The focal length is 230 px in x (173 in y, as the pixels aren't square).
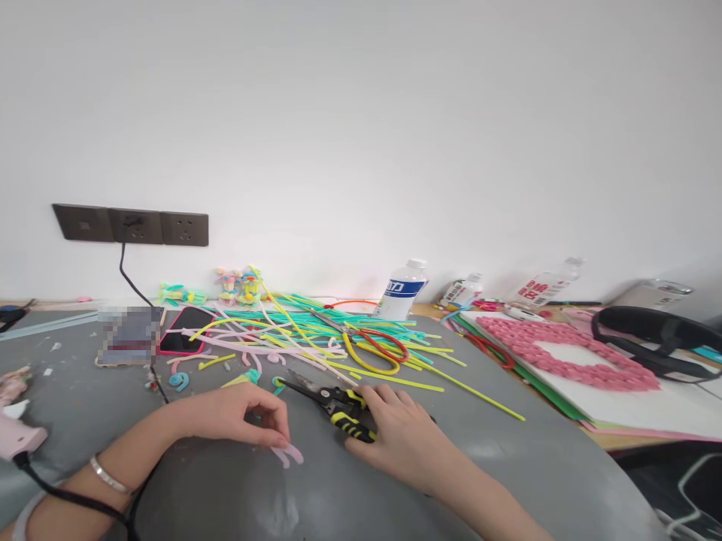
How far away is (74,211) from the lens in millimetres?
246

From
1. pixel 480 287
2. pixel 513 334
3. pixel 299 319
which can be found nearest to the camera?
pixel 299 319

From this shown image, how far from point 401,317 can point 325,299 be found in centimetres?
18.3

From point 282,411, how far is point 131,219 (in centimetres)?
43.7

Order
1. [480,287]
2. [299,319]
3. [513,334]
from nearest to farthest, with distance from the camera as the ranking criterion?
[299,319] < [513,334] < [480,287]

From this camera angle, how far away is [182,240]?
0.360 meters

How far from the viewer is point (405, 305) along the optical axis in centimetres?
53.3

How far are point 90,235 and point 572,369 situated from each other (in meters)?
0.927

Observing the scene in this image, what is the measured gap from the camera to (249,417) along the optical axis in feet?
0.870

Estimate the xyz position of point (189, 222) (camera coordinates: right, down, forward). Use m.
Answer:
(-0.297, -0.119, 0.347)

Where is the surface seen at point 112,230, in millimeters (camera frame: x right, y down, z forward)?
(-423, -97, 290)

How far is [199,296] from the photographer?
0.441 metres

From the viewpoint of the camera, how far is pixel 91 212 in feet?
0.850

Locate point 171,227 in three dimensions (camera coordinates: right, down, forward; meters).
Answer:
(-0.331, -0.107, 0.339)

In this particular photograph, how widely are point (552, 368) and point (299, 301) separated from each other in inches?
18.53

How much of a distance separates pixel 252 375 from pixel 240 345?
76 mm

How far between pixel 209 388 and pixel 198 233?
0.342 m

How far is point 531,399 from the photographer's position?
50.8 cm

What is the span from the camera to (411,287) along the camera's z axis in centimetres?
51.2

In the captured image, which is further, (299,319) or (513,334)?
(513,334)

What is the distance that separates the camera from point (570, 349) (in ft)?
2.238
